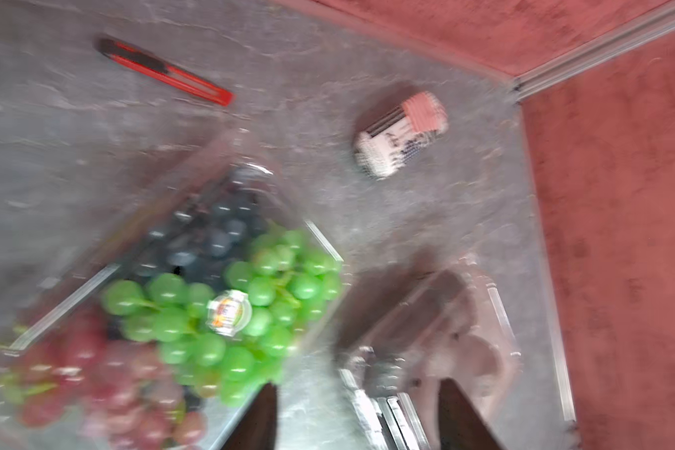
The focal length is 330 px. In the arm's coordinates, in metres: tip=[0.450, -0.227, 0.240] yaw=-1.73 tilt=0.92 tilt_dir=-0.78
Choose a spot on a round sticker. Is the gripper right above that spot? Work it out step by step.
Round sticker: at (229, 311)
Going straight down, the gripper lands at: (217, 340)
Offset right in the image ~ 0.002 m
Offset up in the image ~ 0.017 m
Image right, in the arm's axes = (cos(yaw), sin(yaw)) = (cos(-1.73), sin(-1.73)) = (-0.159, -0.987)
Image up, in the arm's axes = (-sin(yaw), cos(yaw)) = (0.987, -0.159)
Move = offset right * image right + offset up * image up = 0.002 * (-0.159, -0.987) + 0.017 * (0.987, -0.159) = (0.016, -0.005) m
Goal = tip + move = (0.450, -0.227) + (0.016, -0.005) = (0.466, -0.232) m
Length of the move = sqrt(0.016**2 + (-0.005)**2) = 0.017 m
Lined up (within 0.02 m)? 0.017 < 0.02, so yes
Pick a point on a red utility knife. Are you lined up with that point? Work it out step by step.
Red utility knife: at (164, 72)
Going straight down, the gripper lands at: (217, 340)
Offset right in the image ~ -0.042 m
Offset up in the image ~ 0.195 m
Image right, in the arm's axes = (cos(yaw), sin(yaw)) = (cos(-1.73), sin(-1.73)) = (-0.159, -0.987)
Image up, in the arm's axes = (-sin(yaw), cos(yaw)) = (0.987, -0.159)
Move = offset right * image right + offset up * image up = -0.042 * (-0.159, -0.987) + 0.195 * (0.987, -0.159) = (0.199, 0.010) m
Goal = tip + move = (0.450, -0.227) + (0.199, 0.010) = (0.649, -0.217) m
Length of the move = sqrt(0.199**2 + 0.010**2) = 0.199 m
Lined up (within 0.02 m)? 0.199 >= 0.02, so no
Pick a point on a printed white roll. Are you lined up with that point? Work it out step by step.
Printed white roll: at (400, 134)
Going straight down, the gripper lands at: (217, 340)
Offset right in the image ~ 0.199 m
Offset up in the image ~ 0.197 m
Image right, in the arm's axes = (cos(yaw), sin(yaw)) = (cos(-1.73), sin(-1.73)) = (-0.159, -0.987)
Image up, in the arm's axes = (-sin(yaw), cos(yaw)) = (0.987, -0.159)
Move = offset right * image right + offset up * image up = 0.199 * (-0.159, -0.987) + 0.197 * (0.987, -0.159) = (0.163, -0.228) m
Goal = tip + move = (0.450, -0.227) + (0.163, -0.228) = (0.613, -0.455) m
Length of the move = sqrt(0.163**2 + (-0.228)**2) = 0.280 m
Lined up (within 0.02 m)? 0.280 >= 0.02, so no
